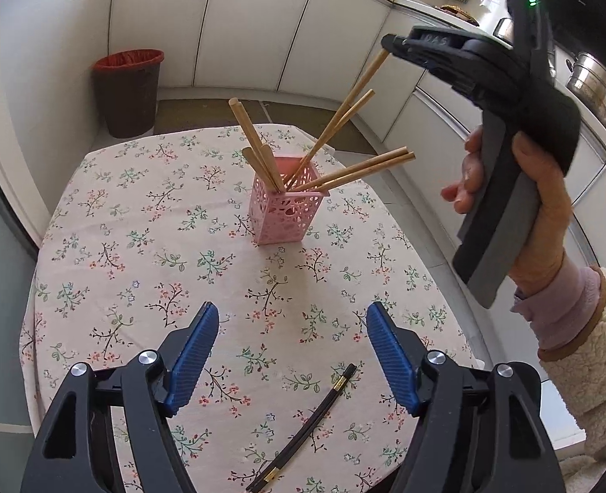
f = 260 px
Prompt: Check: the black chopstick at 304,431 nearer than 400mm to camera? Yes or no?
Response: yes

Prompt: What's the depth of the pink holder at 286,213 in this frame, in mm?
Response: approx. 313mm

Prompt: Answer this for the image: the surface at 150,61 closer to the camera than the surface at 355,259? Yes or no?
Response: no

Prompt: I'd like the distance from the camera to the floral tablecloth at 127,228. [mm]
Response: approx. 295mm

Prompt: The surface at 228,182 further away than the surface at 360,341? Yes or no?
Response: yes

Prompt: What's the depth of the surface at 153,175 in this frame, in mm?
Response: approx. 354mm

